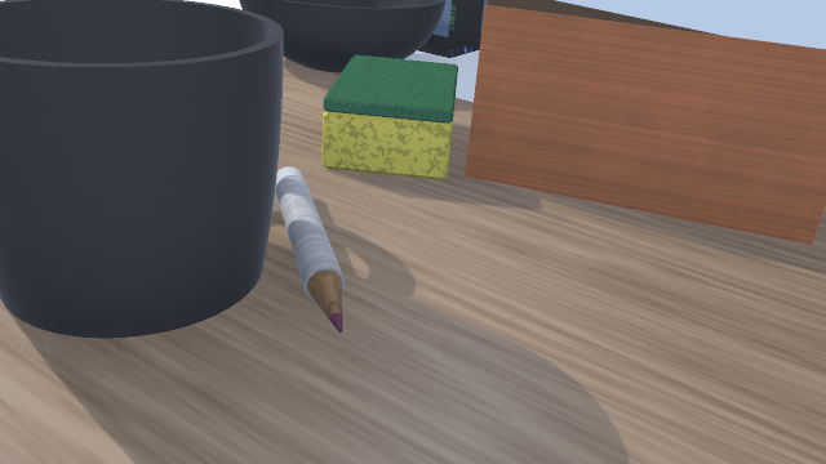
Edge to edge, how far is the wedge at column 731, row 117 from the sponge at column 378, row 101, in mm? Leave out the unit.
8

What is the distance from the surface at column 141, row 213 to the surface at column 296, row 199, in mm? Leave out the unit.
88

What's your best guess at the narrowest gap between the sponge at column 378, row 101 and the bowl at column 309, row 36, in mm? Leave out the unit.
51

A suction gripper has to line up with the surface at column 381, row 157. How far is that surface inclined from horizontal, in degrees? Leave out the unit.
90

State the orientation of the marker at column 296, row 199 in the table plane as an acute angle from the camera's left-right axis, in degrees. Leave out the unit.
74

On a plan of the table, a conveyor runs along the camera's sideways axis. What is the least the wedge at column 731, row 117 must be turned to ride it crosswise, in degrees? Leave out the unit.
73

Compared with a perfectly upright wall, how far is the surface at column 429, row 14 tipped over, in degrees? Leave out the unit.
9

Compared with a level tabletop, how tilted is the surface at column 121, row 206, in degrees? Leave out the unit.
85

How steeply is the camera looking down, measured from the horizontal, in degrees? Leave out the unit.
26

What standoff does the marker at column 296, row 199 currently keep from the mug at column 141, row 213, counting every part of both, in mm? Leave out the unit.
8

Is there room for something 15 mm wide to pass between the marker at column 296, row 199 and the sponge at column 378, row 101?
Yes.

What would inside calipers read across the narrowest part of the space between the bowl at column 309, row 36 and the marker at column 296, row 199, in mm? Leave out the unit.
169

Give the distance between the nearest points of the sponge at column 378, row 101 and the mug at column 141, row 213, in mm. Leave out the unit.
44

